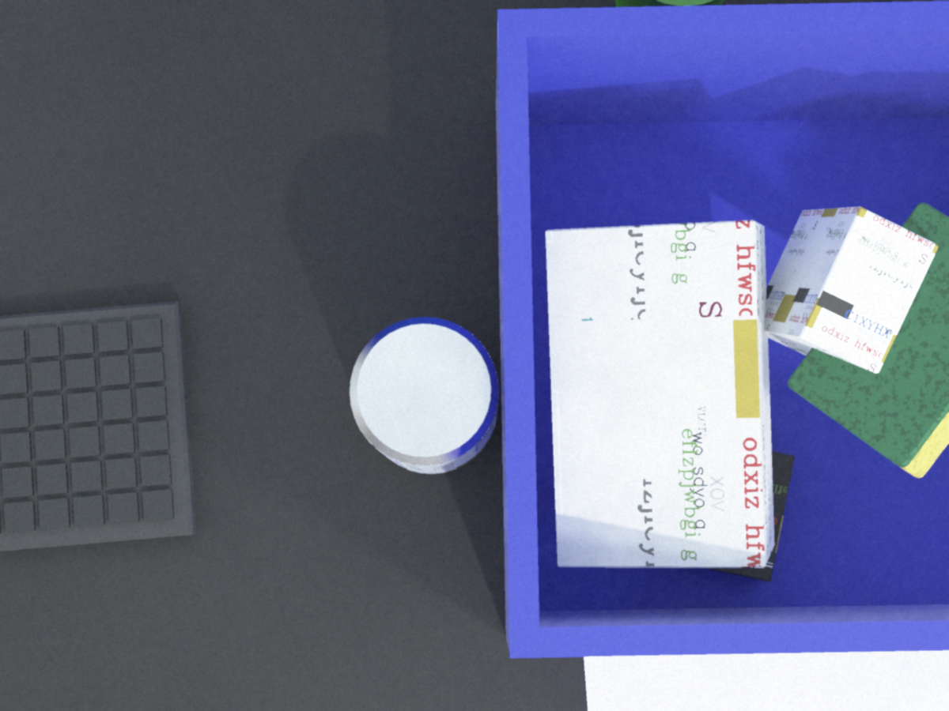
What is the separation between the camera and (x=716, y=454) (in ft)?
2.544

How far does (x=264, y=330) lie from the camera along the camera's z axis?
927mm

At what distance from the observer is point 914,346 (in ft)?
2.474

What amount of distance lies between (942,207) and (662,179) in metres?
0.158

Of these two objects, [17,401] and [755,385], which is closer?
[755,385]

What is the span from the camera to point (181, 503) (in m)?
0.903

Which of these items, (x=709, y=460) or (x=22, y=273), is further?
(x=22, y=273)

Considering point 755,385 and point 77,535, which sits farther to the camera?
point 77,535

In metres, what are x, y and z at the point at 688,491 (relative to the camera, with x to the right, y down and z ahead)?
(0.101, 0.065, 0.779)

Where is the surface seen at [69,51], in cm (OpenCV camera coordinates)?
(-23.3, -17.5, 94.6)

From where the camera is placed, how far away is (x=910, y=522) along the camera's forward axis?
0.910 m

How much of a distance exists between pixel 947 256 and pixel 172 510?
42.8cm

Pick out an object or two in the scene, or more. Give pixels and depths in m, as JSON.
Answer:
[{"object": "can", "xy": [425, 394], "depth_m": 0.812}, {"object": "sponge", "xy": [906, 375], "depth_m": 0.753}]

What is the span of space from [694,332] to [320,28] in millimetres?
312

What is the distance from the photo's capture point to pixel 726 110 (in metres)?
0.910

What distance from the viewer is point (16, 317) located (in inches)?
36.04

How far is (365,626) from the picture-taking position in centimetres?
90.9

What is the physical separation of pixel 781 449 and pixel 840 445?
3.3 centimetres
